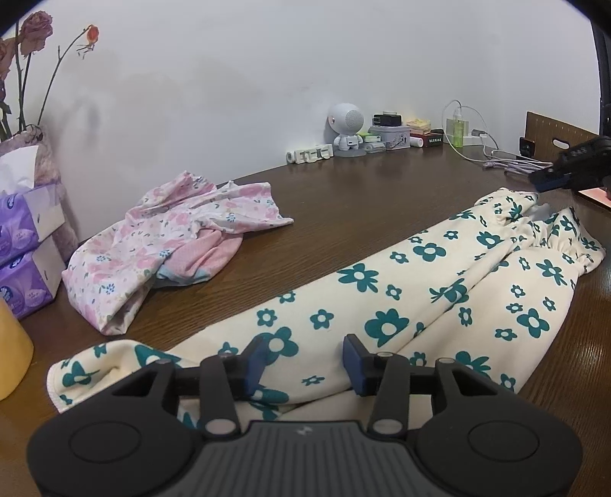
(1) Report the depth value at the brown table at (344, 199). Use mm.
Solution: 396
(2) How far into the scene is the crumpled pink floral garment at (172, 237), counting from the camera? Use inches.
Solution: 10.3
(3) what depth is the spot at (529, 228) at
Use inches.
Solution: 9.0
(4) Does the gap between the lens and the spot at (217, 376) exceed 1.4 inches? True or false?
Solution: True.
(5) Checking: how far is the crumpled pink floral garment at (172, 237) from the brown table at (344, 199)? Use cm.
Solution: 24.2
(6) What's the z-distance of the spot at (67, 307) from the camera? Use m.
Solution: 0.247
